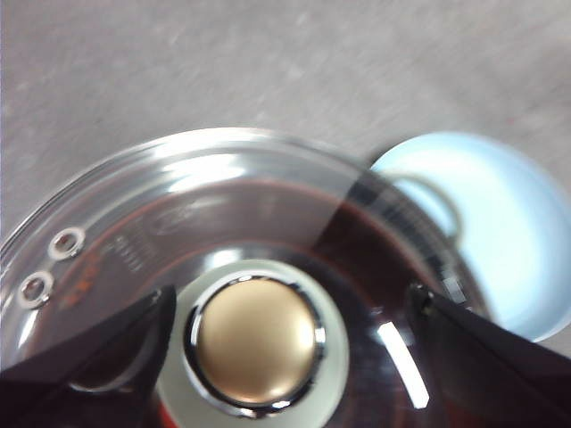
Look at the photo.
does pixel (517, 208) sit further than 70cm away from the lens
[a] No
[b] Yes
[a]

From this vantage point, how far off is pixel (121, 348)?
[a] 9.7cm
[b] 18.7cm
[a]

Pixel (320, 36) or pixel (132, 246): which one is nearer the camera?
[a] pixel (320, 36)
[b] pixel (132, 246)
[b]

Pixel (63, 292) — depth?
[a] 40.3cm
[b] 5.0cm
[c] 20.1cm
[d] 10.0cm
[c]

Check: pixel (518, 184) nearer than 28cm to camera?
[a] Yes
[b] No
[b]

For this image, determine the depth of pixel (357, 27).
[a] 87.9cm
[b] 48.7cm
[b]

